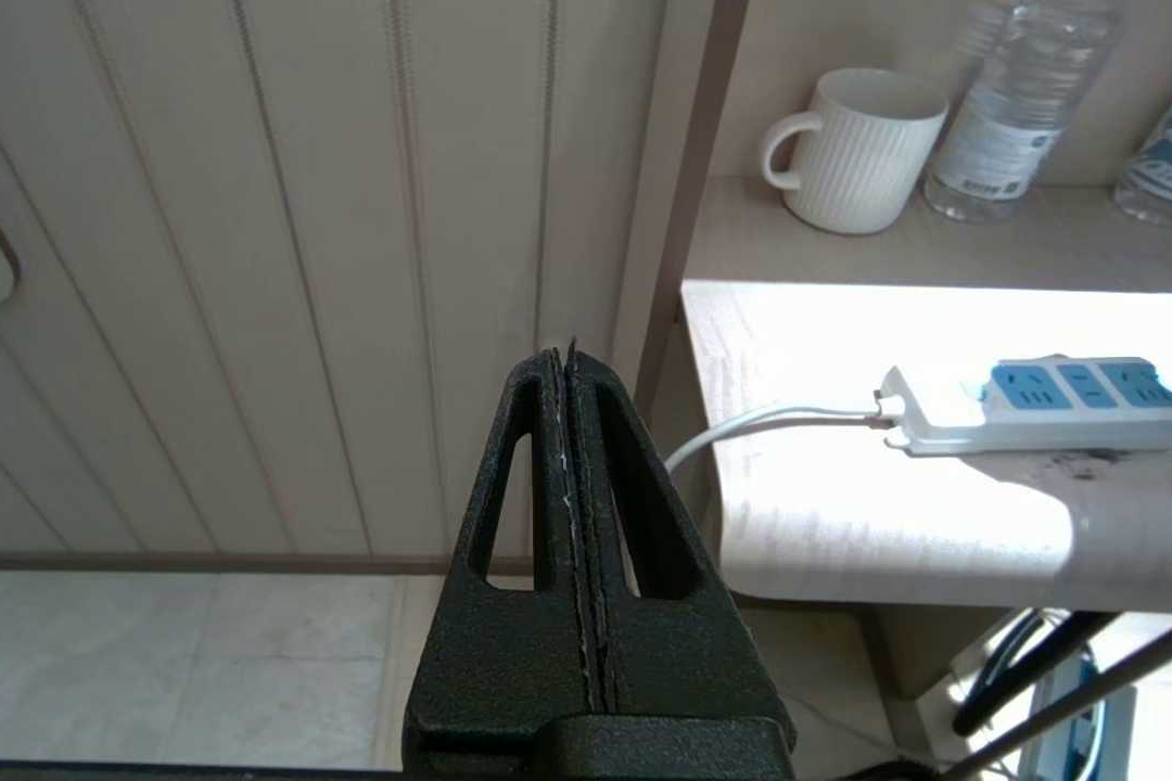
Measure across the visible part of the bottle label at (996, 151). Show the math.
Physical span: about 5.3 cm
Opposite edges: (983, 199), (1004, 125)
Span in pixels = sqrt((1004 - 983)^2 + (199 - 125)^2) = 77 px
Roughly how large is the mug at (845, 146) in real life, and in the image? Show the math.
Physical span: about 12.2 cm
Opposite edges: (810, 223), (881, 70)
Span in pixels = sqrt((881 - 810)^2 + (223 - 70)^2) = 169 px
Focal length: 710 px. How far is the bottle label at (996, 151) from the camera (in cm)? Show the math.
Depth = focal length * physical span / span in pixels = 710 * 5.3 / 77 = 48.9 cm
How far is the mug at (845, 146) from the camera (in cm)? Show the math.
Depth = focal length * physical span / span in pixels = 710 * 12.2 / 169 = 51.3 cm
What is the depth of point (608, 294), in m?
0.731
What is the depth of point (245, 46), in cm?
55.3
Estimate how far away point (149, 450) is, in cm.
91.1
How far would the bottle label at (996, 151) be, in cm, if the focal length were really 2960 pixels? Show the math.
Depth = focal length * physical span / span in pixels = 2960 * 5.3 / 77 = 203.7 cm
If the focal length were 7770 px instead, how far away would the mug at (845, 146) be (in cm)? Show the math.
Depth = focal length * physical span / span in pixels = 7770 * 12.2 / 169 = 560.9 cm
